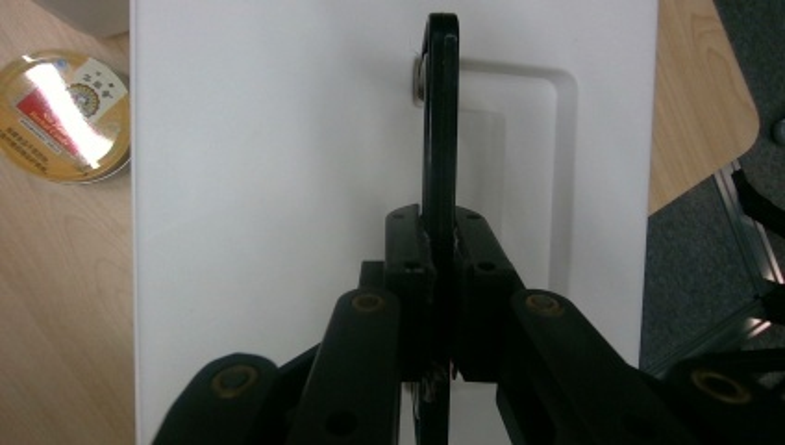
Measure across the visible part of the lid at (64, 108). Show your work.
Physical span ≈ 6.7 cm
Edges: (64, 52), (64, 180)
Span in pixels = 180 − 52 = 128 px
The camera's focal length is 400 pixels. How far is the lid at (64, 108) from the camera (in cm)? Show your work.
Depth = focal length × physical span / span in pixels = 400 × 6.7 / 128 = 20.9 cm
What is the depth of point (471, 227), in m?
0.10
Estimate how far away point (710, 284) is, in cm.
108.2
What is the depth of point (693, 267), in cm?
106.7
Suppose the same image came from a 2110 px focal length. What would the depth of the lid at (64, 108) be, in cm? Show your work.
Depth = focal length × physical span / span in pixels = 2110 × 6.7 / 128 = 110.4 cm
